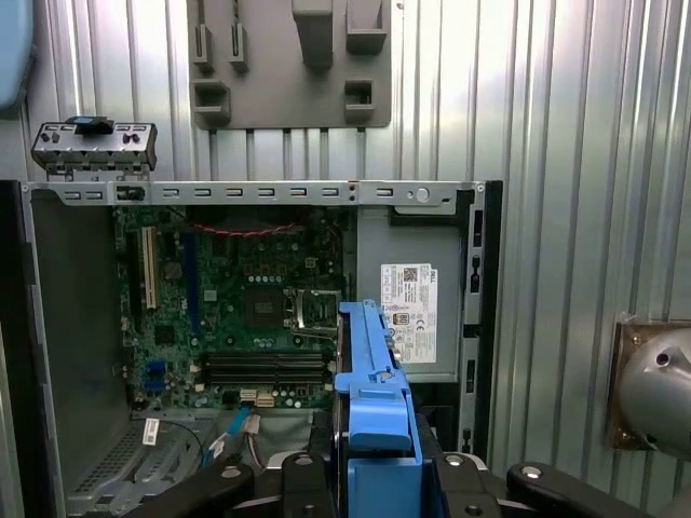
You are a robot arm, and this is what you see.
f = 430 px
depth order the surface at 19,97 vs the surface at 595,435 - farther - the surface at 595,435
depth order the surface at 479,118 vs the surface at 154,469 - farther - the surface at 479,118
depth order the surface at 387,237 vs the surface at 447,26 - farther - the surface at 447,26
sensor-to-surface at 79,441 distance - 37 centimetres
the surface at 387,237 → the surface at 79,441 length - 32 centimetres
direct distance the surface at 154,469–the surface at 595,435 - 50 centimetres
